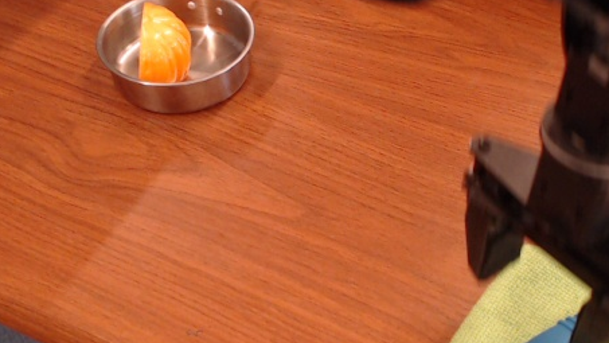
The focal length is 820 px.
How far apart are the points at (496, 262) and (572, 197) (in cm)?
8.3
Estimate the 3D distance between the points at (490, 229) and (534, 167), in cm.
3.2
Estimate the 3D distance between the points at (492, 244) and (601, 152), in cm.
9.3
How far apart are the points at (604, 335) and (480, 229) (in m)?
0.065
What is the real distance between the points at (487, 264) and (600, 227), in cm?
7.2
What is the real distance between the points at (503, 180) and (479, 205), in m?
0.017
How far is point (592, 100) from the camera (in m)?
0.262
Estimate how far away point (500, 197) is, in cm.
33.7
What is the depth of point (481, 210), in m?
0.339
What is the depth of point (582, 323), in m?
0.320
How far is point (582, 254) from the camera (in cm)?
32.2
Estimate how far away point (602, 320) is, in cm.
30.8
